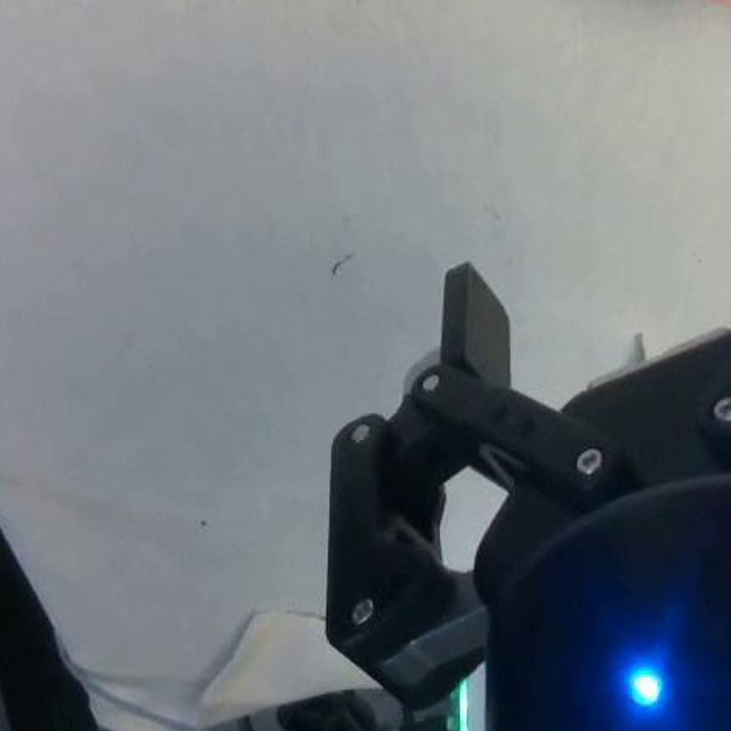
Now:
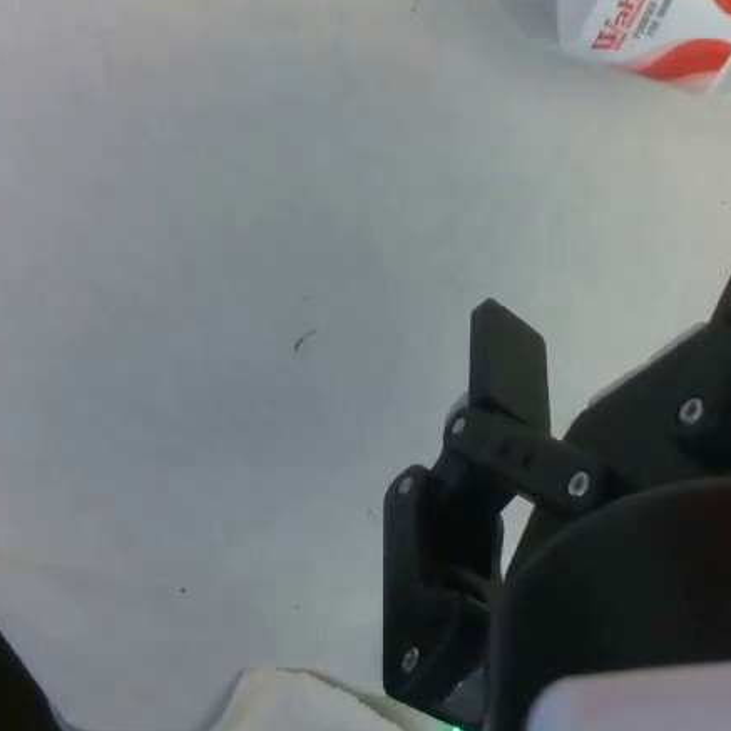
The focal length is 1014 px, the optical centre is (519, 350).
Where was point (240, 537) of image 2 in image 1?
[261, 470]
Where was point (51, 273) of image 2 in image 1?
[100, 186]
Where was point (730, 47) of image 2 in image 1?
out of view
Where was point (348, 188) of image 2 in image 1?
[392, 110]
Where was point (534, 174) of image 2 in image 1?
[569, 103]
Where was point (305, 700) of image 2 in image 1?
[313, 644]
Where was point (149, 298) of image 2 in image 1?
[193, 216]
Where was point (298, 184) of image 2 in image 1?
[344, 104]
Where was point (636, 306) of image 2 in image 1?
[659, 243]
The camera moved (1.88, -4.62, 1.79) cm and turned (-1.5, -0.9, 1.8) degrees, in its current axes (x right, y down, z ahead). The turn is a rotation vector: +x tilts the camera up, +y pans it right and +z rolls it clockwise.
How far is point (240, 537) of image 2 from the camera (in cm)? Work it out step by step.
In image 1: (261, 470)
Lens distortion: small
Without the rotation = (261, 470) rotated by (1.5, 0.9, -1.8) degrees = (282, 450)
Shift in y = 450 - 537 = -87 px
Pixels from centre = 450 - 350 = 100 px
Depth = (focal length · move down - pixels from centre · move ahead) / shift = (1014 · (-4.62) - 100 · 1.79) / (-87) = (-4684.68 - 179) / (-87) = -4863.68 / (-87) = 55.9 cm
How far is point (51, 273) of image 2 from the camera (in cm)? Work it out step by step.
In image 1: (100, 186)
Lens distortion: small
Without the rotation = (100, 186) rotated by (1.5, 0.9, -1.8) degrees = (111, 173)
Shift in y = 173 - 273 = -100 px
Pixels from centre = 173 - 350 = -177 px
Depth = (focal length · move down - pixels from centre · move ahead) / shift = (1014 · (-4.62) - (-177) · 1.79) / (-100) = (-4684.68 - (-316.83)) / (-100) = -4367.85 / (-100) = 43.7 cm
